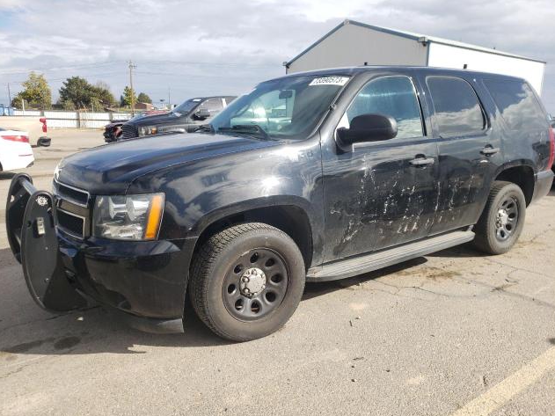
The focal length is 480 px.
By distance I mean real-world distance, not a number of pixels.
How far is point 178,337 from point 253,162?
1.36 m

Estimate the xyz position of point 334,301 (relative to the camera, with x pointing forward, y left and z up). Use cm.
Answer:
(404, -48, -79)

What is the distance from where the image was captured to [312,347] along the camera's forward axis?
3.24 meters

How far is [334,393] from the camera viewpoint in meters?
2.71

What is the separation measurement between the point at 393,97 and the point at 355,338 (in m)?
2.04

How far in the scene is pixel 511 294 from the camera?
419 centimetres

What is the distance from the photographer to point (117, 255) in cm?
281

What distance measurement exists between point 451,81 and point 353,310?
244cm

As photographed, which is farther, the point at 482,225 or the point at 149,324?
the point at 482,225

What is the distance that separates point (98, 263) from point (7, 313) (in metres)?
1.48

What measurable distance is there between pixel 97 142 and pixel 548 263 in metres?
25.1

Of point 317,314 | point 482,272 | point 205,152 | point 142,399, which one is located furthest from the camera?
point 482,272

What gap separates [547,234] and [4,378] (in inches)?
245

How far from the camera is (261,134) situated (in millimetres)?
3729

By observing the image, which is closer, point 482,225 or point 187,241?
point 187,241

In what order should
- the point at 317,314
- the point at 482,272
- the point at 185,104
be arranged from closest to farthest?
the point at 317,314 < the point at 482,272 < the point at 185,104

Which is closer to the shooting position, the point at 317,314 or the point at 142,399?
the point at 142,399

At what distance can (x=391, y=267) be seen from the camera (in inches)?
192

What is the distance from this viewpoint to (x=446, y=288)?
4.33m

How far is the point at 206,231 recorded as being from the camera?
10.5 feet

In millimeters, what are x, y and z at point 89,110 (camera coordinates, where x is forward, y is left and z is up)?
(77128, 30301, 15718)

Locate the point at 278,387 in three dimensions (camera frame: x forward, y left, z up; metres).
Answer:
(2.78, -0.01, -1.04)

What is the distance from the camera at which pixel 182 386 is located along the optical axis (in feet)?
9.17
